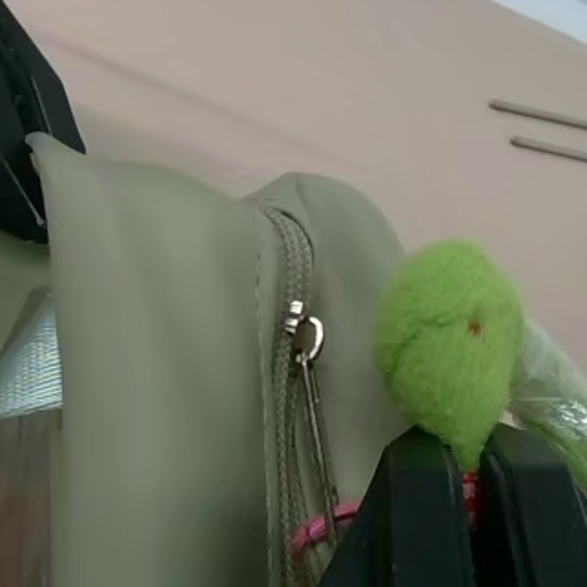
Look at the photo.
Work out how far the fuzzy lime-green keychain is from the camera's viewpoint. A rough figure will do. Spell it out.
nine centimetres

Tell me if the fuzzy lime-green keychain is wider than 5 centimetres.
no

